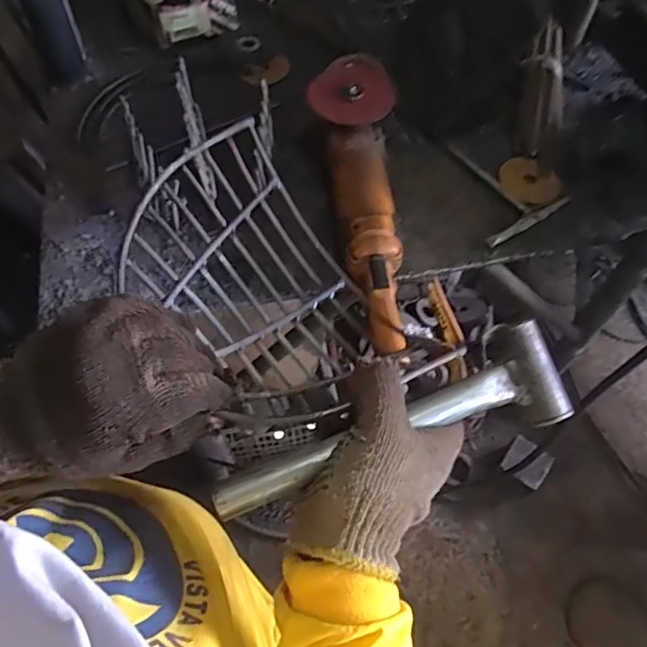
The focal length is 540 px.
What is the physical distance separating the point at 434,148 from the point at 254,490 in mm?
546

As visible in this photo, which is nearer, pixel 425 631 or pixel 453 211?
pixel 453 211

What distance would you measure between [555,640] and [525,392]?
1139 millimetres

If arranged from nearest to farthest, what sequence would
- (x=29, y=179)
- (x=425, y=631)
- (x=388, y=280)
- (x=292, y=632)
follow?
(x=292, y=632), (x=388, y=280), (x=425, y=631), (x=29, y=179)

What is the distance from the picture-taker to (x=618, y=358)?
5.149 feet

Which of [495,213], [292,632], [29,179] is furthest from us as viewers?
[29,179]

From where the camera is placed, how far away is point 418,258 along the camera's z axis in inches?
24.23

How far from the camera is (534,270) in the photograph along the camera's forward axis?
5.463 ft

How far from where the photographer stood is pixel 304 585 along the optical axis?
0.299m

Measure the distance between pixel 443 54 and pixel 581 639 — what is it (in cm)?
127.3

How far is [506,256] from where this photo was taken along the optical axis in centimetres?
62.2

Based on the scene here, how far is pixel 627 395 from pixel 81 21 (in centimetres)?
152.4

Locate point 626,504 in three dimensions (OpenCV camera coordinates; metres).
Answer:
(0.762, 0.455, 1.357)

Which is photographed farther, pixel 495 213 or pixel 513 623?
pixel 513 623

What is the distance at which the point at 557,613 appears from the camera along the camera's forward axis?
1.254 m

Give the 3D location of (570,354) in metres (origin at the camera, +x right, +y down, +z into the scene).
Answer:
(0.503, 0.063, 1.101)

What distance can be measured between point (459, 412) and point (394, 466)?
0.078 metres

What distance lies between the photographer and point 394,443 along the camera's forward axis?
12.07 inches

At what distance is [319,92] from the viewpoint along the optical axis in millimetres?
618

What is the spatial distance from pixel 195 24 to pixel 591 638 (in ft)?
4.839

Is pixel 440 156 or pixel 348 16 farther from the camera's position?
pixel 348 16

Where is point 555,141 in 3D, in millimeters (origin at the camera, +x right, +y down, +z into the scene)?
(303, -237, 703)

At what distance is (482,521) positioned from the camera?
4.338ft
